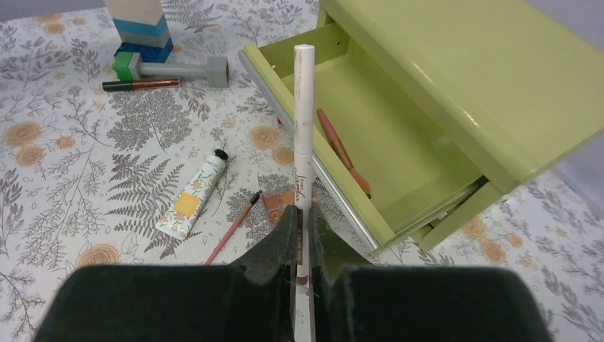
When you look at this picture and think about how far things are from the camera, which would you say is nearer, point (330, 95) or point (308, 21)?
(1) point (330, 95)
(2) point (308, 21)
1
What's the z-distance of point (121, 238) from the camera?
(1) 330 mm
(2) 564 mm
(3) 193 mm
1
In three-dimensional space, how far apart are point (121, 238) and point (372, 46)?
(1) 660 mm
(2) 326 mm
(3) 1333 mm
2
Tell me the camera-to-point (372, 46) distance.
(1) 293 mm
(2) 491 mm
1
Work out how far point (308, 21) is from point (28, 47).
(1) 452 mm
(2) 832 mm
1
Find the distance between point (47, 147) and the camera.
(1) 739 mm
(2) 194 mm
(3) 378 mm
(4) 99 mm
3
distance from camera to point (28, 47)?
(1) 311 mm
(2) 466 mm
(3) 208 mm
2
